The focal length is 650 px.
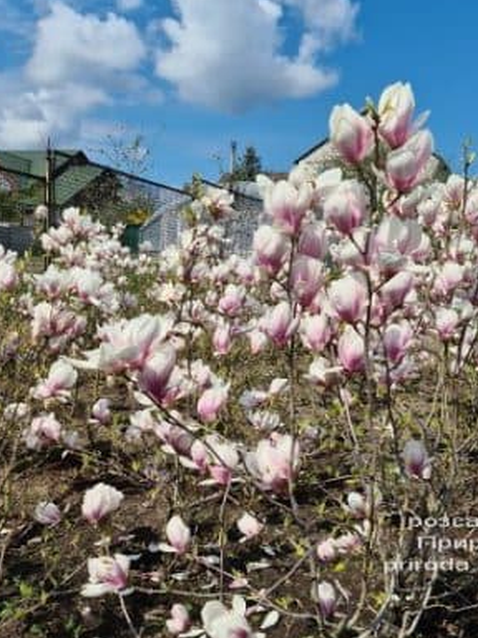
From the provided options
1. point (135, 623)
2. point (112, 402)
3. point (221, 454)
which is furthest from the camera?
point (112, 402)

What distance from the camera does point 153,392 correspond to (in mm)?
1052

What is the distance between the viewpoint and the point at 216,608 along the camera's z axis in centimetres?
130

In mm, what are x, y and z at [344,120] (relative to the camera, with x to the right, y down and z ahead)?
(164, -307, 1042)

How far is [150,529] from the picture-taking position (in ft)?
8.69

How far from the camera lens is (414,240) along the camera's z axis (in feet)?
3.71

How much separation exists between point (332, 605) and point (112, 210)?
479 inches

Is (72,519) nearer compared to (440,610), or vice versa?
(440,610)

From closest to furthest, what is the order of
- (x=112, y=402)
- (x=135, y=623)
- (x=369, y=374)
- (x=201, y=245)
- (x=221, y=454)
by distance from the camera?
(x=369, y=374) → (x=221, y=454) → (x=135, y=623) → (x=201, y=245) → (x=112, y=402)

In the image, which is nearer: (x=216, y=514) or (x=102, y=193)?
(x=216, y=514)

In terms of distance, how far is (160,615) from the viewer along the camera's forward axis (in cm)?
211

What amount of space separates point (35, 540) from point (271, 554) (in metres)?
0.90

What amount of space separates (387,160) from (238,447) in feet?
2.14

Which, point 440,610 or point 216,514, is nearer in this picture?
point 440,610

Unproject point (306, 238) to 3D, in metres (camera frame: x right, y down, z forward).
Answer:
(0.12, -0.15, 1.20)

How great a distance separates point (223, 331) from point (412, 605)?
101cm

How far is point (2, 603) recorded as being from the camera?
215 cm

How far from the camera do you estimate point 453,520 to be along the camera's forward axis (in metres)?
2.24

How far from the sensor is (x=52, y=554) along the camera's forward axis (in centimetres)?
240

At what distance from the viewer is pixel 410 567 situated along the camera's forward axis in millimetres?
1510

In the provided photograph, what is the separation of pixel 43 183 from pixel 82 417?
23.0ft

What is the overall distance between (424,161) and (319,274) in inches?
10.7

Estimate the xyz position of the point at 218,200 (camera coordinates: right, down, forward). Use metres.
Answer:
(-0.06, -0.36, 2.06)
